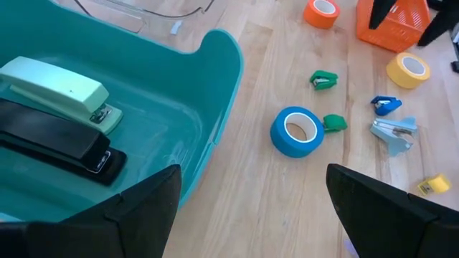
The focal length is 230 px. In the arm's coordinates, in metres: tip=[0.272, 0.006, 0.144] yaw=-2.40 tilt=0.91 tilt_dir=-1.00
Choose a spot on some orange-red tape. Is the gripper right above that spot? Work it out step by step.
Orange-red tape: at (320, 11)
Spot straight below the gripper: (212, 223)
Error right in the picture ≈ 0.172 m
Error up in the picture ≈ 0.352 m
Picture right, in the arm's axes = (cos(yaw), sin(yaw)) = (cos(-2.40), sin(-2.40)) = (-0.737, -0.675)
Picture up, in the arm's axes = (-sin(yaw), cos(yaw)) = (0.675, -0.737)
Move = error right × picture right + error up × picture up = 0.172 × (-0.737, -0.675) + 0.352 × (0.675, -0.737) = (0.111, -0.376) m
New position = tip + move = (0.272, 0.006) + (0.111, -0.376) = (0.383, -0.370) m
Length of the move = √(0.111² + (-0.376)²) = 0.392 m
Lined up (within 0.02 m)? 0.392 ≥ 0.02, so no
